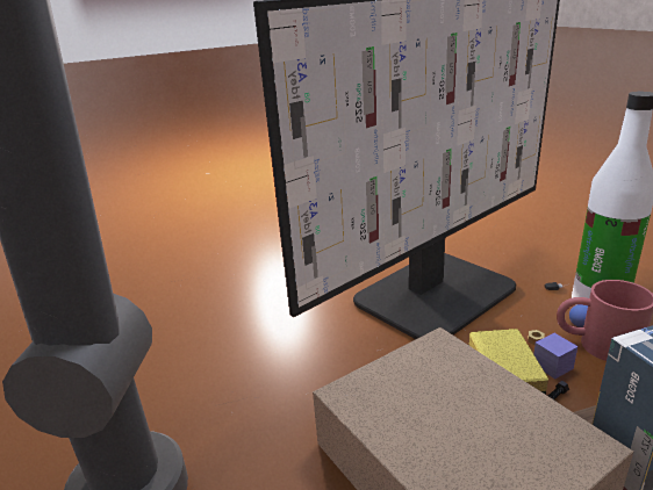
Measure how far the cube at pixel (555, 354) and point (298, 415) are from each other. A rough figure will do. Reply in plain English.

About 31 centimeters.

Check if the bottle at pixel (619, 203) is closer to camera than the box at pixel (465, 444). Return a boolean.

False

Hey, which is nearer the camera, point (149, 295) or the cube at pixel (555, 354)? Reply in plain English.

The cube at pixel (555, 354), by the look of it.

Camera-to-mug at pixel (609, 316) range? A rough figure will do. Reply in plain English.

I'd say 62 centimeters.

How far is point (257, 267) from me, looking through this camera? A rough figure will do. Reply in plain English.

Approximately 93 centimeters.

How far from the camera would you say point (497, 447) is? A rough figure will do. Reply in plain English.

Around 45 centimeters.

